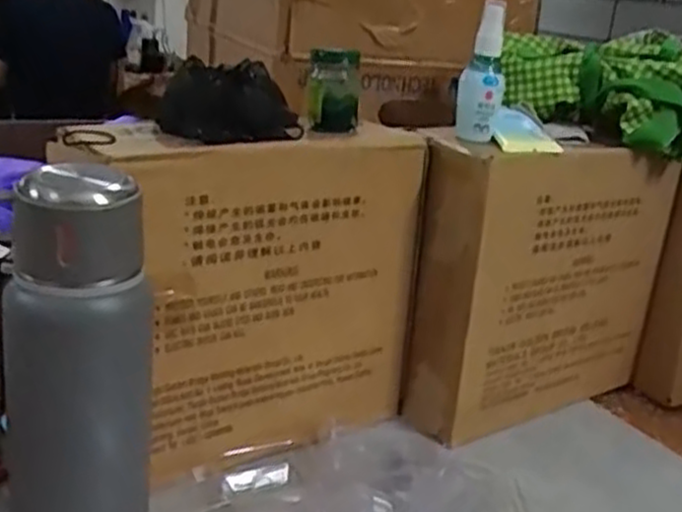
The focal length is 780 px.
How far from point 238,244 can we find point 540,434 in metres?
0.36

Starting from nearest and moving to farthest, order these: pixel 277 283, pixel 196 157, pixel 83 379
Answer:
pixel 83 379 < pixel 196 157 < pixel 277 283

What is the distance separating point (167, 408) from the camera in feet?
2.01

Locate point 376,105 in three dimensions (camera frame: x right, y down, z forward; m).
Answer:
(0.041, -0.173, 0.885)

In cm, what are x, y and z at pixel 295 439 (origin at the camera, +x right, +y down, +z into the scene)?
(-4.0, 16.0, 68.7)

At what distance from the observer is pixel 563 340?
0.77 metres

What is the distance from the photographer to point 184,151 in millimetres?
557

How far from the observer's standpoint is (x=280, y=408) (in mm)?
672

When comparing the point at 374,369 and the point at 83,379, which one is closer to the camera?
the point at 83,379

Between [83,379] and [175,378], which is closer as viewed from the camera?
[83,379]

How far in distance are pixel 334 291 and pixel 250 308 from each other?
80 mm

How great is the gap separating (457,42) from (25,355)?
60.2 cm

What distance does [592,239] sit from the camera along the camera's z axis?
2.423ft

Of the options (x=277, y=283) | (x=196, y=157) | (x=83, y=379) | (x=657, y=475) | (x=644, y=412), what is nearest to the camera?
(x=83, y=379)

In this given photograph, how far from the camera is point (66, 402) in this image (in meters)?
0.50

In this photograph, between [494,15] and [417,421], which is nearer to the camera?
[494,15]

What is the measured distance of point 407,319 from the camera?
0.72m

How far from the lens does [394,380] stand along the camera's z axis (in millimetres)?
739

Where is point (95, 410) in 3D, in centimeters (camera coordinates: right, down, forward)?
(-15.4, 9.7, 50.1)

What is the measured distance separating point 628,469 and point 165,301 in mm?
444

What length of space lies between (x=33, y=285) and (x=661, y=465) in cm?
57.3

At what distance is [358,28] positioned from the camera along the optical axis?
84.8 centimetres

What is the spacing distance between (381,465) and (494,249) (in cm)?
20.2
